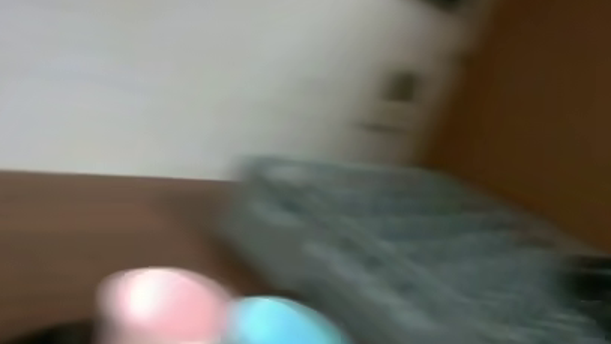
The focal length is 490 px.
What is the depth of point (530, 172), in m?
0.928
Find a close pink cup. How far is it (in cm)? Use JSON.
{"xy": [164, 304], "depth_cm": 33.8}
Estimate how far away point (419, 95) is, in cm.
101.3
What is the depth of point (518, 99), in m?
0.941
